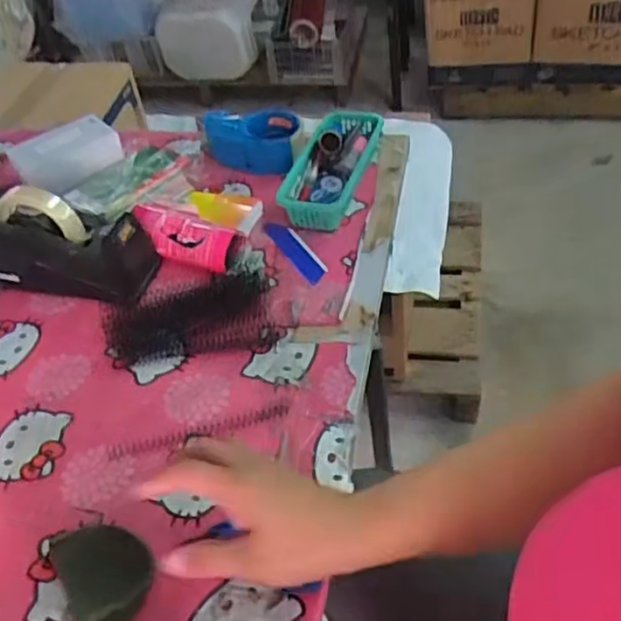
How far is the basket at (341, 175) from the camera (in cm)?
93.8
